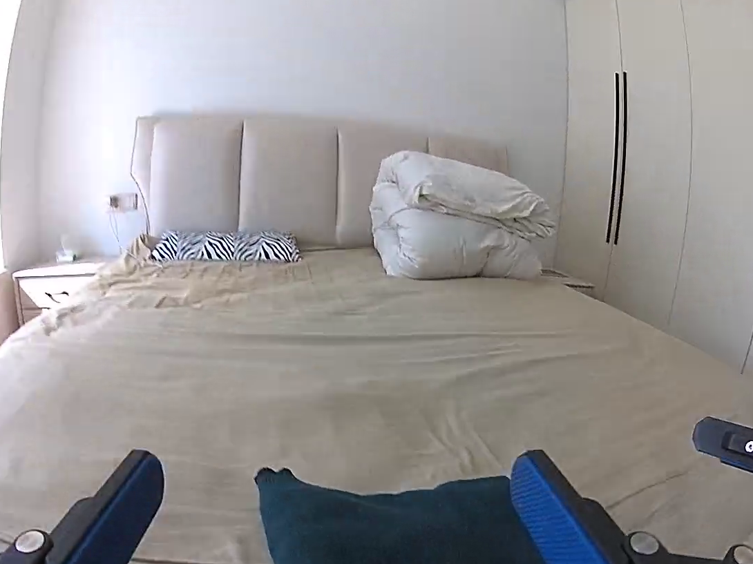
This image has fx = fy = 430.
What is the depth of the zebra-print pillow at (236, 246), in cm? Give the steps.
Physical span ≈ 59.2 cm
Edge pixels: (152, 248), (297, 246)
Apparent span = √((297 − 152)² + (248 − 246)²) = 145 px
Distance from the camera = focal length × physical span ÷ apparent span = 430 × 59.2 ÷ 145 = 175.6 cm
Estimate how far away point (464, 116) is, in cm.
209.3
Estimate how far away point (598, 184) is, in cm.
209.6
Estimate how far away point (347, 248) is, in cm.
186.6
